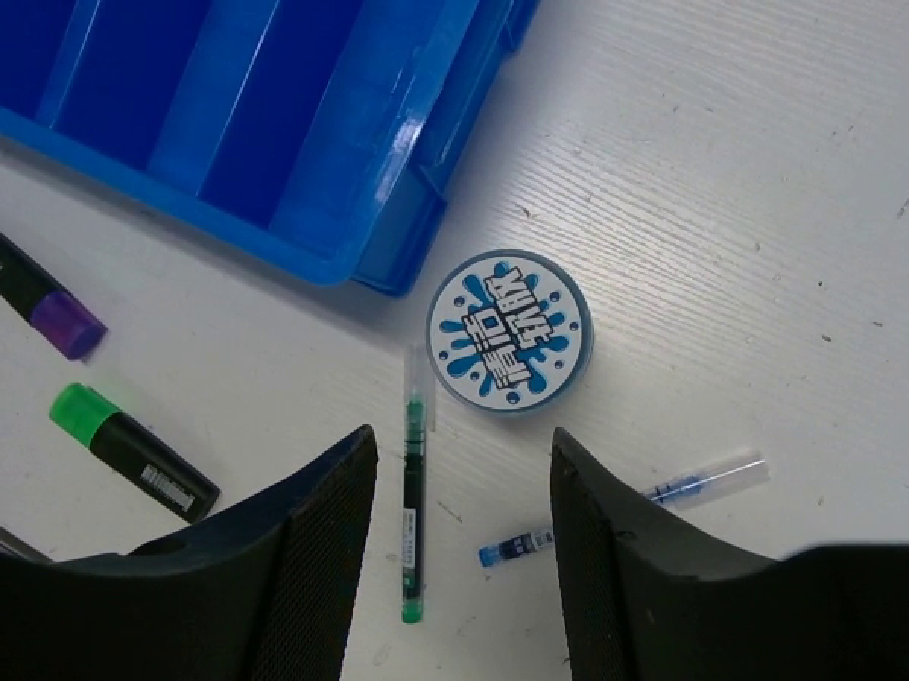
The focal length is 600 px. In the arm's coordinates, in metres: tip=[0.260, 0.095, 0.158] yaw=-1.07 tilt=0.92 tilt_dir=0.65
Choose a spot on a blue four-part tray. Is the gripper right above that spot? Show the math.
Blue four-part tray: at (295, 128)
Where the gripper would land: (509, 422)
Error right in the picture ≈ -0.117 m
Error up in the picture ≈ 0.143 m
Picture right, in the arm's axes = (cos(yaw), sin(yaw)) = (cos(-1.07), sin(-1.07)) = (0.480, -0.877)
Picture up, in the arm's axes = (-sin(yaw), cos(yaw)) = (0.877, 0.480)
Move = error right × picture right + error up × picture up = -0.117 × (0.480, -0.877) + 0.143 × (0.877, 0.480) = (0.069, 0.171) m
New position = tip + move = (0.260, 0.095) + (0.069, 0.171) = (0.329, 0.266) m
Distance to move = √(0.069² + 0.171²) = 0.184 m
Lined up (within 0.02 m)? 0.184 ≥ 0.02, so no
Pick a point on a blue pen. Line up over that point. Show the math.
Blue pen: at (745, 471)
Where the gripper would land: (509, 422)
Error right in the picture ≈ 0.101 m
Error up in the picture ≈ -0.024 m
Picture right, in the arm's axes = (cos(yaw), sin(yaw)) = (cos(-1.07), sin(-1.07)) = (0.480, -0.877)
Picture up, in the arm's axes = (-sin(yaw), cos(yaw)) = (0.877, 0.480)
Move = error right × picture right + error up × picture up = 0.101 × (0.480, -0.877) + (-0.024) × (0.877, 0.480) = (0.027, -0.100) m
New position = tip + move = (0.260, 0.095) + (0.027, -0.100) = (0.287, -0.005) m
Distance to move = √(0.027² + (-0.100)²) = 0.104 m
Lined up before moving (within 0.02 m)? 0.104 ≥ 0.02, so no
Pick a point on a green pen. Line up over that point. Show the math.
Green pen: at (417, 368)
Where the gripper would land: (509, 422)
Error right in the picture ≈ -0.055 m
Error up in the picture ≈ 0.022 m
Picture right, in the arm's axes = (cos(yaw), sin(yaw)) = (cos(-1.07), sin(-1.07)) = (0.480, -0.877)
Picture up, in the arm's axes = (-sin(yaw), cos(yaw)) = (0.877, 0.480)
Move = error right × picture right + error up × picture up = -0.055 × (0.480, -0.877) + 0.022 × (0.877, 0.480) = (-0.007, 0.059) m
New position = tip + move = (0.260, 0.095) + (-0.007, 0.059) = (0.253, 0.154) m
Distance to move = √((-0.007)² + 0.059²) = 0.059 m
Lined up before moving (within 0.02 m)? 0.059 ≥ 0.02, so no
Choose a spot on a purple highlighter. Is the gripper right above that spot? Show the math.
Purple highlighter: at (28, 288)
Where the gripper would land: (509, 422)
Error right in the picture ≈ -0.281 m
Error up in the picture ≈ 0.067 m
Picture right, in the arm's axes = (cos(yaw), sin(yaw)) = (cos(-1.07), sin(-1.07)) = (0.480, -0.877)
Picture up, in the arm's axes = (-sin(yaw), cos(yaw)) = (0.877, 0.480)
Move = error right × picture right + error up × picture up = -0.281 × (0.480, -0.877) + 0.067 × (0.877, 0.480) = (-0.076, 0.279) m
New position = tip + move = (0.260, 0.095) + (-0.076, 0.279) = (0.184, 0.374) m
Distance to move = √((-0.076)² + 0.279²) = 0.289 m
Lined up (within 0.02 m)? 0.289 ≥ 0.02, so no
